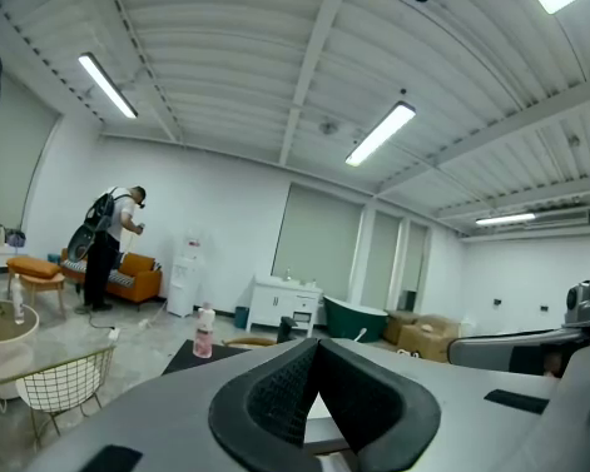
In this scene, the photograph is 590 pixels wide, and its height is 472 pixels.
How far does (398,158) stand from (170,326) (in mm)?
3773

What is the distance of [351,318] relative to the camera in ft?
8.442

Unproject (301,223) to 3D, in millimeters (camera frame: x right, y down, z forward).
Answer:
(108, -221, 3300)

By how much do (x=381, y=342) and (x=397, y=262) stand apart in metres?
1.663

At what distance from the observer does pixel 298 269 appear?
321.0cm

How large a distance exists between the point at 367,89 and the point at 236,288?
123.47 inches

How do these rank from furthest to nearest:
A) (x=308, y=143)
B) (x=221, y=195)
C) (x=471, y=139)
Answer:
(x=221, y=195)
(x=308, y=143)
(x=471, y=139)

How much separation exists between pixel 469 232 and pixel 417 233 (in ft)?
5.142

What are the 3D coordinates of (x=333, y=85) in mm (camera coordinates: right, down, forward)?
(343, -1450, 1536)

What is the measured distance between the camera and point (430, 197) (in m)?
3.088

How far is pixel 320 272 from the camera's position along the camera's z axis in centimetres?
327.9

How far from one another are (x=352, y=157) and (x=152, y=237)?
3272 millimetres

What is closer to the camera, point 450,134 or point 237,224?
point 450,134

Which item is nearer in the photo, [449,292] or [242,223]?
[242,223]

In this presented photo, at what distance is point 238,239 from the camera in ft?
9.991

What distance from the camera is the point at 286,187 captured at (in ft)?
10.745

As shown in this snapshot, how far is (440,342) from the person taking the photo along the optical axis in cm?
193.0

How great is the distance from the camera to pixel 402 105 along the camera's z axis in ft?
3.969

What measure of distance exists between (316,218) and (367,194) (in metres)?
1.178

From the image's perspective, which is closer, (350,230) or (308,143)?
(308,143)

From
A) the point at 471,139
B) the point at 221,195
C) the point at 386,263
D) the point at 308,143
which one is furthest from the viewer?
the point at 386,263

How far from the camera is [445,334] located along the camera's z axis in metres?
1.983

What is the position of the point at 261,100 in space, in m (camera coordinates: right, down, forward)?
(-0.409, -1.559, 1.939)
